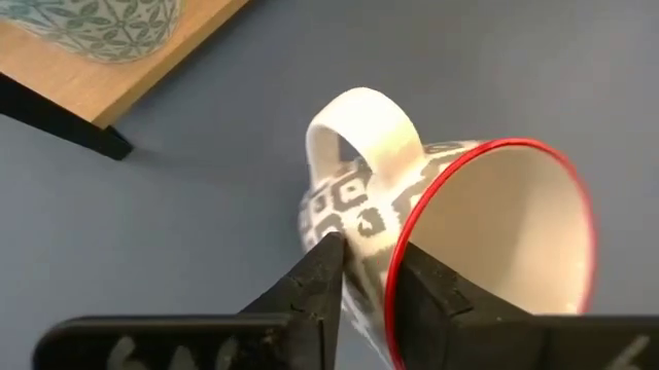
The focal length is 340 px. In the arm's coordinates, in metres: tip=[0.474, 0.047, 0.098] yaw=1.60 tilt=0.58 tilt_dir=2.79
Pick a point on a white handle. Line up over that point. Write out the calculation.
White handle: at (362, 117)
Where the gripper would land: (363, 246)
Offset right in the image ≈ -0.008 m
Offset up in the image ≈ 0.032 m
Image right, in the arm's axes = (cos(yaw), sin(yaw)) = (cos(1.60), sin(1.60)) = (-0.029, 1.000)
Image up, in the arm's axes = (-sin(yaw), cos(yaw)) = (-1.000, -0.029)
Move = offset right * image right + offset up * image up = -0.008 * (-0.029, 1.000) + 0.032 * (-1.000, -0.029) = (-0.032, -0.009) m
Goal = tip + move = (0.474, 0.047) + (-0.032, -0.009) = (0.442, 0.038) m
Length of the move = sqrt((-0.032)^2 + (-0.009)^2) = 0.033 m
Lined up already (within 0.02 m)? 0.033 >= 0.02, so no
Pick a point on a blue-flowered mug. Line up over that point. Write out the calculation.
Blue-flowered mug: at (113, 31)
Where the gripper would land: (363, 246)
Offset right in the image ≈ -0.087 m
Offset up in the image ≈ 0.077 m
Image right, in the arm's axes = (cos(yaw), sin(yaw)) = (cos(1.60), sin(1.60)) = (-0.029, 1.000)
Image up, in the arm's axes = (-sin(yaw), cos(yaw)) = (-1.000, -0.029)
Move = offset right * image right + offset up * image up = -0.087 * (-0.029, 1.000) + 0.077 * (-1.000, -0.029) = (-0.074, -0.089) m
Goal = tip + move = (0.474, 0.047) + (-0.074, -0.089) = (0.400, -0.042) m
Length of the move = sqrt((-0.074)^2 + (-0.089)^2) = 0.116 m
Lined up already (within 0.02 m)? 0.116 >= 0.02, so no
